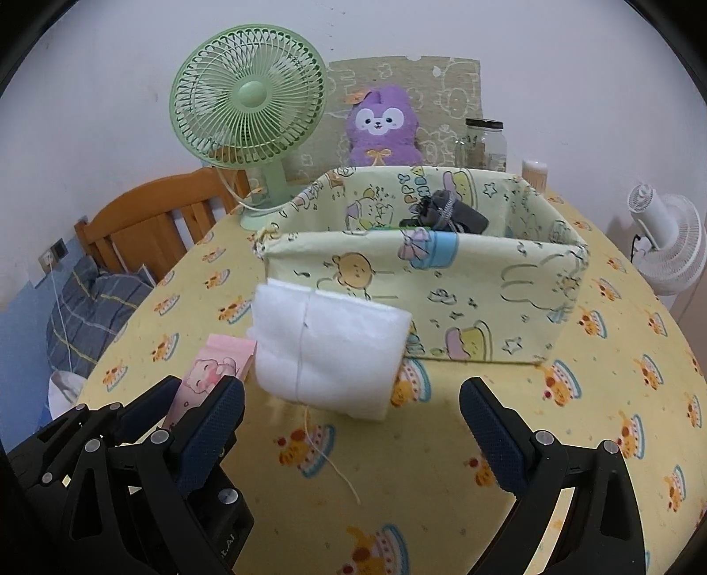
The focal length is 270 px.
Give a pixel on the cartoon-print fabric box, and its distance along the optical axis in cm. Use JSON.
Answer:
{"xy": [441, 282], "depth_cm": 13.9}

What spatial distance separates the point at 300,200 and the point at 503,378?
0.20 meters

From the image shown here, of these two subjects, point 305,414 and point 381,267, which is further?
point 305,414

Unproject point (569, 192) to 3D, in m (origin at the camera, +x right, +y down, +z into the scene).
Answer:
(0.554, -0.280, 0.483)

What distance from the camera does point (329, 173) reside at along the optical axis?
0.25m

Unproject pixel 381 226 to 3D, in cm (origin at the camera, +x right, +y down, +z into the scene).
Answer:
(3.2, -8.1, 27.9)

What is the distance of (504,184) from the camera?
0.716ft

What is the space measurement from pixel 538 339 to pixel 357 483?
144 millimetres

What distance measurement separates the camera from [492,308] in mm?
142

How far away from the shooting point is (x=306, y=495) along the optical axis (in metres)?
0.13

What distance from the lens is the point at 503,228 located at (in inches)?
9.45

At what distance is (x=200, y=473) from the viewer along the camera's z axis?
0.07 m

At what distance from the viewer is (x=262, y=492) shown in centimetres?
12.8

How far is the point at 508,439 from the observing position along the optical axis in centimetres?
6.7

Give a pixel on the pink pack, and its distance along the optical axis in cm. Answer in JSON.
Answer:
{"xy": [211, 367], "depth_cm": 14.4}

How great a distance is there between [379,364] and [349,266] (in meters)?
0.05

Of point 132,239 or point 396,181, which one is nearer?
point 396,181

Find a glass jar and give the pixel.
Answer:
[483, 141]

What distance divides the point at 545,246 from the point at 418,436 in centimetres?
12.9

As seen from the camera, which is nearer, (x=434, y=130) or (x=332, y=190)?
(x=332, y=190)

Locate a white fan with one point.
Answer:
(667, 239)
